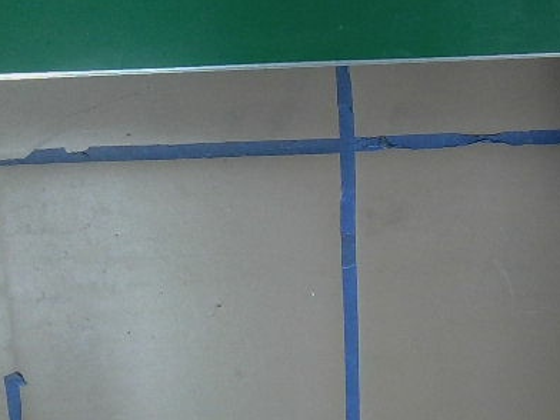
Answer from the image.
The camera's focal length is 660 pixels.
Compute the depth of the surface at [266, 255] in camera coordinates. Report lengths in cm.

49.3 cm

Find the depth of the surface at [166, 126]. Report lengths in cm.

48.3 cm

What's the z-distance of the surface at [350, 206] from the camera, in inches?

19.1 in

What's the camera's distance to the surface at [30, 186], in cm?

49.5 cm

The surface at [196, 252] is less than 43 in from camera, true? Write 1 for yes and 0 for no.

1

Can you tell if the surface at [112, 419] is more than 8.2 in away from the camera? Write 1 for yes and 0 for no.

1

